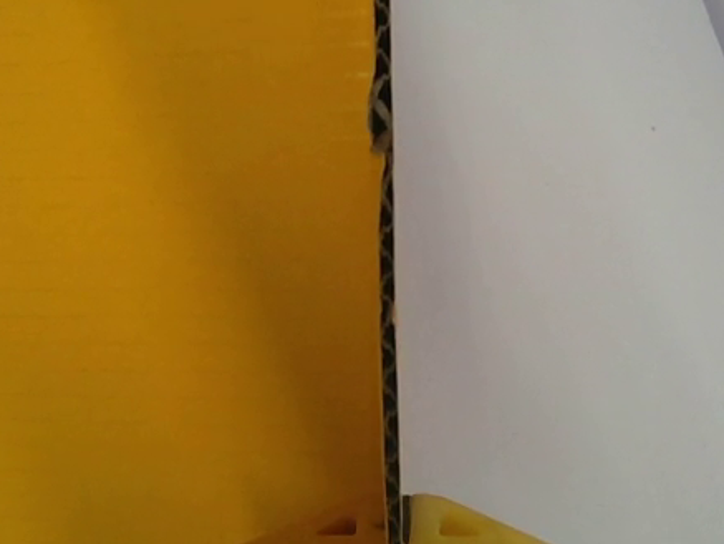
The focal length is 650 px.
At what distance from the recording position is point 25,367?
0.358 feet

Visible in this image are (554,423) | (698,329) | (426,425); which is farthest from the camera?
(698,329)

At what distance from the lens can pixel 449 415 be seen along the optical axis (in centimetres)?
22.1

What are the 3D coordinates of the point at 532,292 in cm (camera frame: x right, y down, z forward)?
(6.8, 0.8, 25.5)

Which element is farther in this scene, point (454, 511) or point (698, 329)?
point (698, 329)

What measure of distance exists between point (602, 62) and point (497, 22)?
0.232 ft

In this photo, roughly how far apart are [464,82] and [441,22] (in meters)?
0.025

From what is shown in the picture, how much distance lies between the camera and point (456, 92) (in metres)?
0.251

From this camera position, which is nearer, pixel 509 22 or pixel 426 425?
pixel 426 425

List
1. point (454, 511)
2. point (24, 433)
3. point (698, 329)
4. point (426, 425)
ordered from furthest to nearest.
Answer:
point (698, 329) → point (426, 425) → point (24, 433) → point (454, 511)

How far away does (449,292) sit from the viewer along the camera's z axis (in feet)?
0.758

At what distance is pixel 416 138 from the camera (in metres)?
0.235

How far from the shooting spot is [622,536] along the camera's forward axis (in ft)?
0.849

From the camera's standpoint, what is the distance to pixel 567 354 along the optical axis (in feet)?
0.852

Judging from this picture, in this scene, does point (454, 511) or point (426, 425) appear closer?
point (454, 511)

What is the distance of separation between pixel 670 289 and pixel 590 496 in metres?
0.117

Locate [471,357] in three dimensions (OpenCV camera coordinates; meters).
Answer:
(0.040, 0.031, 0.231)

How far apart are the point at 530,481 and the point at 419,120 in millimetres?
140

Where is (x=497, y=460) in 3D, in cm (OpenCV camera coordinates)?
(4.9, 6.8, 22.9)

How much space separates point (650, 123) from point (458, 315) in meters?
0.174

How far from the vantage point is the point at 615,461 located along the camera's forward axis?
26.4cm

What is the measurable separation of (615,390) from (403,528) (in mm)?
222

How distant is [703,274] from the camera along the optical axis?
1.079ft
